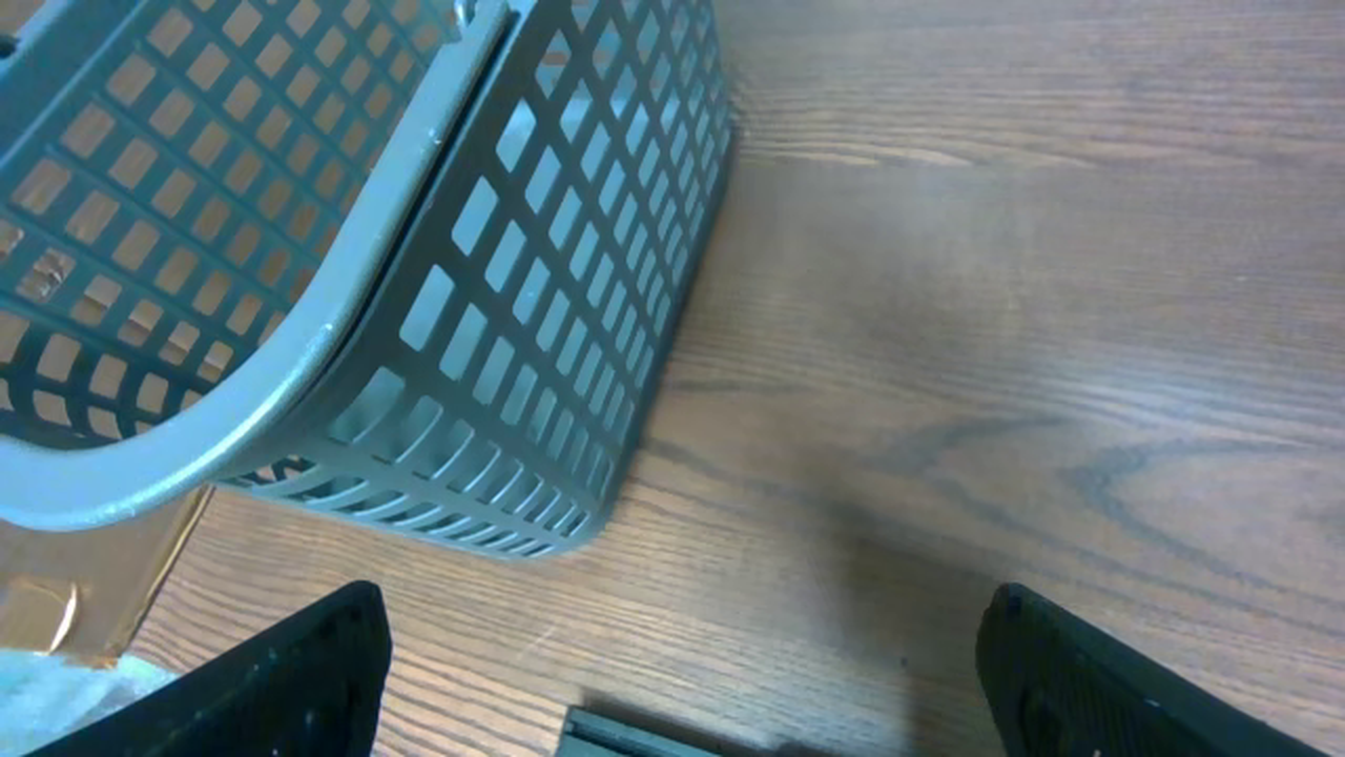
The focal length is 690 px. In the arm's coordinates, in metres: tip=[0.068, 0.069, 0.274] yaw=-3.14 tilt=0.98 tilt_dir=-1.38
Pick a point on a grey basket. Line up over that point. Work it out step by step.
Grey basket: at (408, 348)
Going straight down, the gripper lands at: (831, 715)
Offset right in the picture ≈ -0.095 m
Offset up in the picture ≈ 0.086 m
Picture right, in the arm's axes = (cos(yaw), sin(yaw)) = (cos(-3.14), sin(-3.14)) = (-1.000, -0.002)
Picture up, in the arm's axes = (-sin(yaw), cos(yaw)) = (0.002, -1.000)
Move = offset right × picture right + offset up × picture up = -0.095 × (-1.000, -0.002) + 0.086 × (0.002, -1.000) = (0.095, -0.086) m
New position = tip + move = (0.068, 0.069) + (0.095, -0.086) = (0.163, -0.017) m
Length of the move = √(0.095² + (-0.086)²) = 0.128 m
Lined up before moving (within 0.02 m)? 0.128 ≥ 0.02, so no
